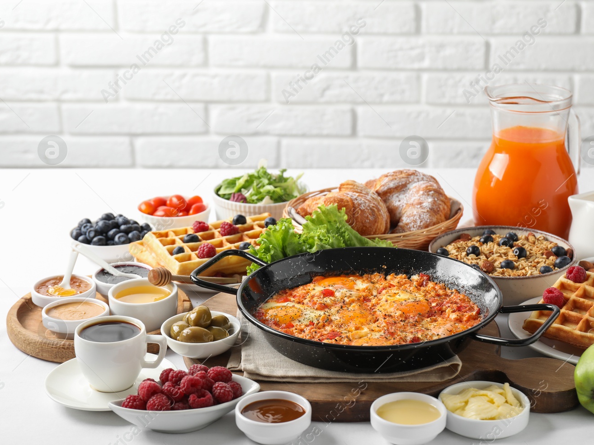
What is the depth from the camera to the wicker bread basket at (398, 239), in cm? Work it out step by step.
Opposite edges: (285, 209), (457, 225)
Actual span parallel to the image plane ≈ 19.9 cm
Span in the image = √((457 − 285)² + (225 − 209)²) = 173 px
Focal length ≈ 1520 px
Distance from the camera = focal length × actual span ÷ span in the image = 1520 × 19.9 ÷ 173 = 174.8 cm
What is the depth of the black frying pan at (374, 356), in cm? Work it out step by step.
Opposite edges: (239, 310), (559, 310)
Actual span parallel to the image plane ≈ 32.1 cm
Span in the image = 559 − 239 = 320 px
Distance from the camera = focal length × actual span ÷ span in the image = 1520 × 32.1 ÷ 320 = 152.5 cm
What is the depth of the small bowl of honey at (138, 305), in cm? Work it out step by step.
Opposite edges: (108, 305), (177, 305)
Actual span parallel to the image plane ≈ 7.1 cm
Span in the image = 177 − 108 = 69 px
Distance from the camera = focal length × actual span ÷ span in the image = 1520 × 7.1 ÷ 69 = 156.4 cm
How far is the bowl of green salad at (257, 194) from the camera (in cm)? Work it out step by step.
Opposite edges: (213, 191), (306, 191)
Actual span parallel to the image plane ≈ 11.9 cm
Span in the image = 306 − 213 = 93 px
Distance from the camera = focal length × actual span ÷ span in the image = 1520 × 11.9 ÷ 93 = 194.5 cm
